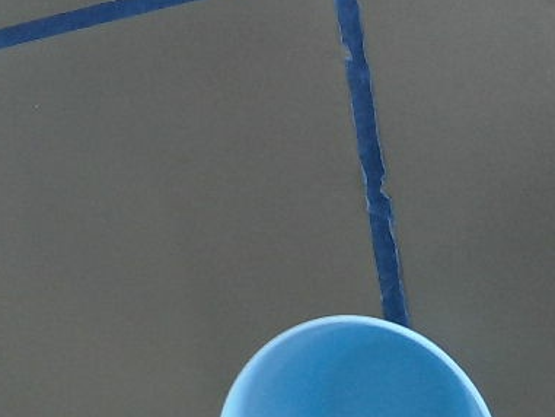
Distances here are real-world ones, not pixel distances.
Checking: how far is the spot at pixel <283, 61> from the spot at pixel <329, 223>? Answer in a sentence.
Going straight from the spot at pixel <283, 61> to the spot at pixel <329, 223> covers 0.072 m.

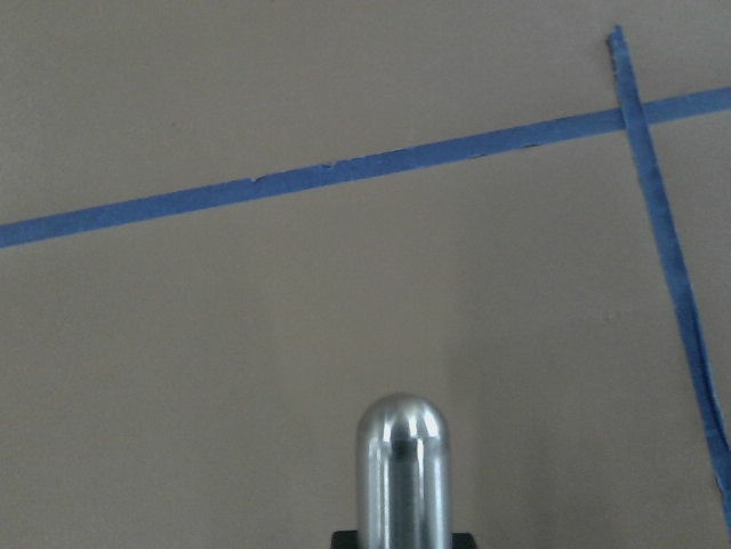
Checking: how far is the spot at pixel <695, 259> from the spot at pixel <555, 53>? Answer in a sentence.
Going straight from the spot at pixel <695, 259> to the spot at pixel <555, 53> covers 0.107 m.

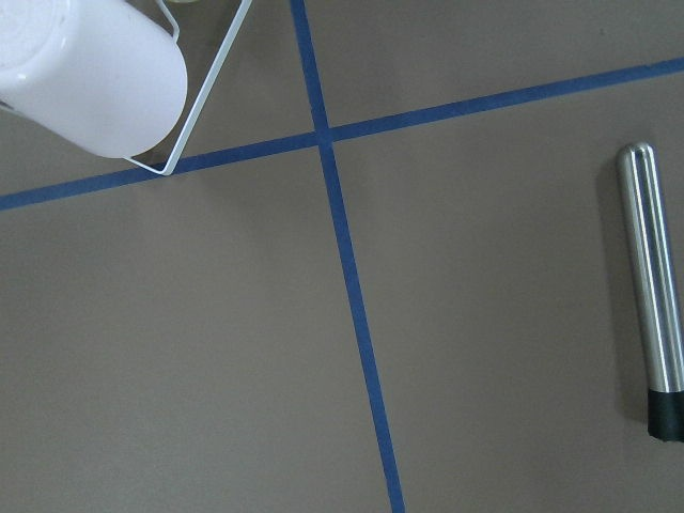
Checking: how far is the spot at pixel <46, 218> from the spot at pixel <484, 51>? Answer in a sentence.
Going straight from the spot at pixel <46, 218> to the spot at pixel <484, 51> covers 0.324 m.

